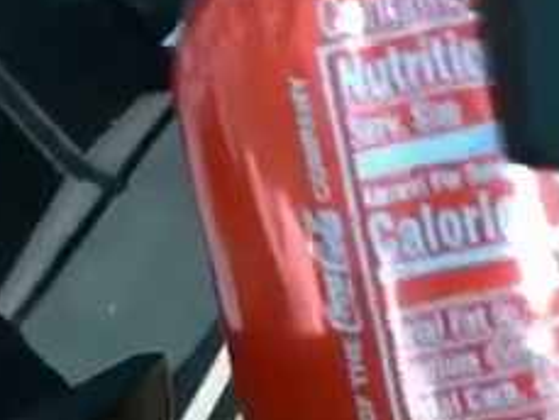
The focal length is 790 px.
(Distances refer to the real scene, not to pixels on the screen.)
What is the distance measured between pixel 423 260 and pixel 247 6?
0.033 metres

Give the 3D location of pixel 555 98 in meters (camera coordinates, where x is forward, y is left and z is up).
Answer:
(0.073, -0.026, 0.011)

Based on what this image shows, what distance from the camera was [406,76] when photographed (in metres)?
0.077

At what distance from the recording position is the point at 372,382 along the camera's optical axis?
0.078 meters

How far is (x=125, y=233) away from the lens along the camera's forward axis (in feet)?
7.533

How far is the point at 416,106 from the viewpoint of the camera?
7.7 centimetres

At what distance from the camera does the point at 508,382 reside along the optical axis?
0.242ft

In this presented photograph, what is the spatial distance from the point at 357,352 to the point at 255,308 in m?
0.014

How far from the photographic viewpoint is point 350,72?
79 millimetres

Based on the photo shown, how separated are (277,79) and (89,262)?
2262mm

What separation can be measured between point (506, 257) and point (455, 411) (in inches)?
0.63

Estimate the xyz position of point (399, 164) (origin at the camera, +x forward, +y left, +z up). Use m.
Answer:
(0.077, -0.012, 0.004)

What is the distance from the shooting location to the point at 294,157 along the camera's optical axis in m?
0.082

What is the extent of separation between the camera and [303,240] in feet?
0.270

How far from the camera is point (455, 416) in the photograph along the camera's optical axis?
2.95 inches

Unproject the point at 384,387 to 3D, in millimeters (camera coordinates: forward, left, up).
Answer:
(77, -11, -18)
